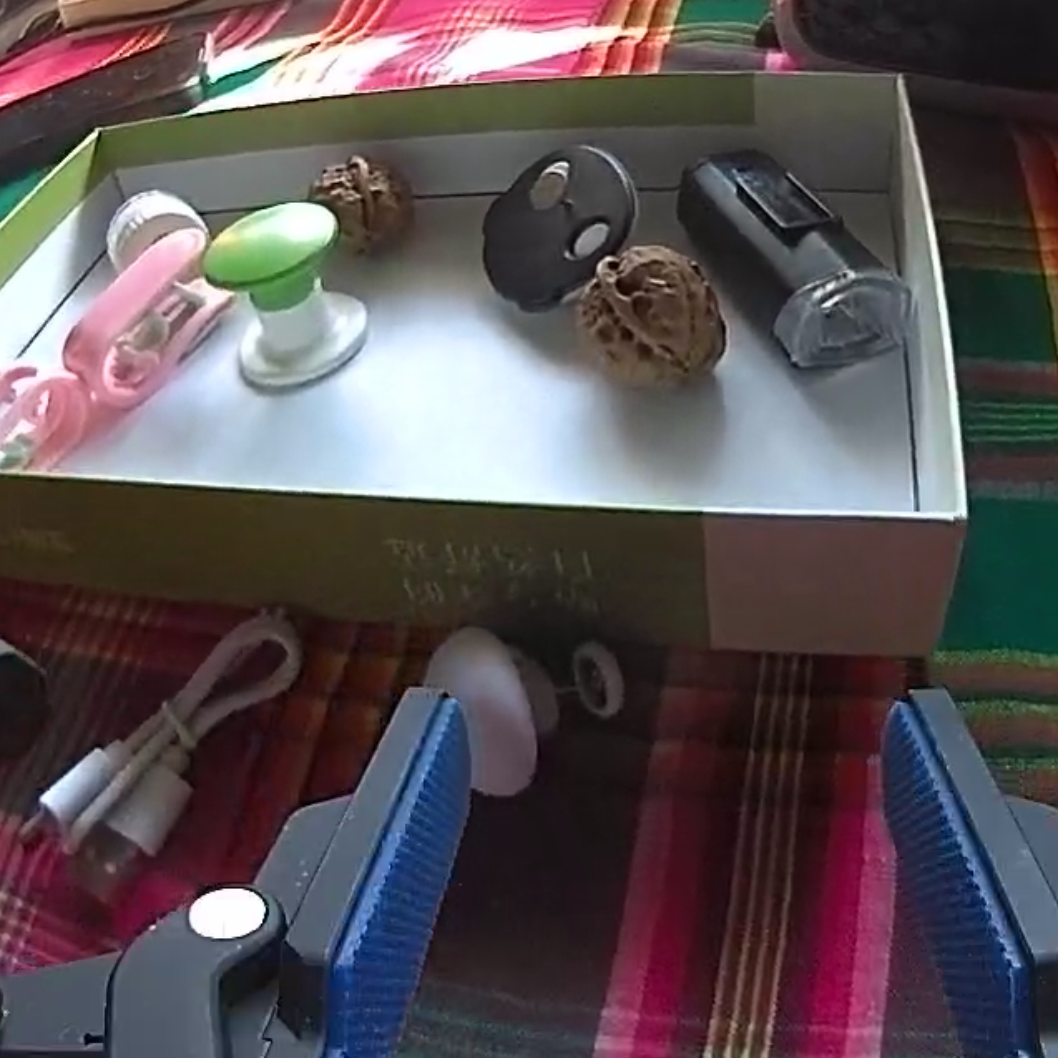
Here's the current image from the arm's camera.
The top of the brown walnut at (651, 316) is 3 centimetres above the work surface.
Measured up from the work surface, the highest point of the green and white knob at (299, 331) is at 3 centimetres.
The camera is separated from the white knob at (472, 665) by 14 centimetres.
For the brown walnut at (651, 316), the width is 3 centimetres.
